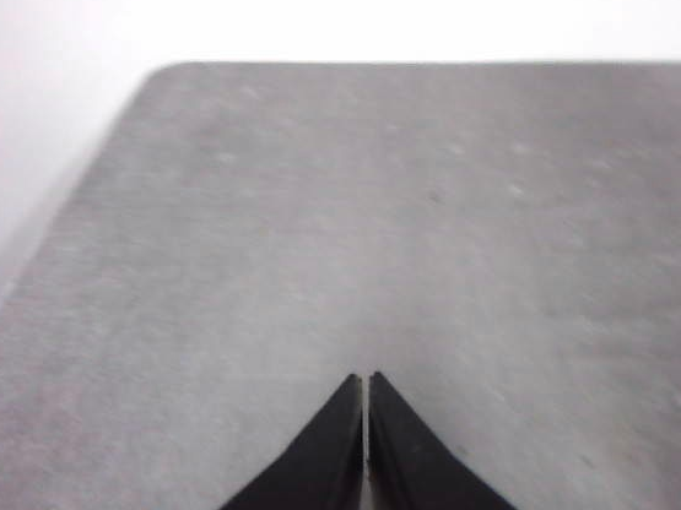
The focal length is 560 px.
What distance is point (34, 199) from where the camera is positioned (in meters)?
0.861

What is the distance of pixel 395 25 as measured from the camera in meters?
0.676

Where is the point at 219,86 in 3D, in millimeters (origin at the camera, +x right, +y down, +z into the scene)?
(-147, -205, 687)

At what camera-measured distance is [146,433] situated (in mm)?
350

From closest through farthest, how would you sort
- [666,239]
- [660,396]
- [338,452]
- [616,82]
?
[338,452], [660,396], [666,239], [616,82]

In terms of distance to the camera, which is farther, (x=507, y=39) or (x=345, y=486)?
(x=507, y=39)

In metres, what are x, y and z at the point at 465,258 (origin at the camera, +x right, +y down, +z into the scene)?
(0.103, 0.003, 0.451)

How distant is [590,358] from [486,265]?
4.24 inches

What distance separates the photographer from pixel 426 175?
0.537m

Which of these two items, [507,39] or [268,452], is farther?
[507,39]

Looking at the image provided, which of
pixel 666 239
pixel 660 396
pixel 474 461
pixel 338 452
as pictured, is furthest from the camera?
pixel 666 239

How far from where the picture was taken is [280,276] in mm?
446

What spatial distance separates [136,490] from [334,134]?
1.300 ft

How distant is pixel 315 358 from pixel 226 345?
0.213 ft

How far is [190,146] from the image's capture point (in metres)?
0.592

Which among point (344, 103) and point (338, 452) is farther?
point (344, 103)

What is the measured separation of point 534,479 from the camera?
1.037 feet

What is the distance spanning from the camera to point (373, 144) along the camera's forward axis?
583mm

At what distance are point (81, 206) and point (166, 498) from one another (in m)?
0.304

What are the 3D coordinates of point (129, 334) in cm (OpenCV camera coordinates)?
(-15.1, 5.7, 40.9)

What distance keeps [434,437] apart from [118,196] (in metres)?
0.498

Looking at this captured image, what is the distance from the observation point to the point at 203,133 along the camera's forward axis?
60.9 centimetres

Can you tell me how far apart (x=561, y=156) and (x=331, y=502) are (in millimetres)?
540
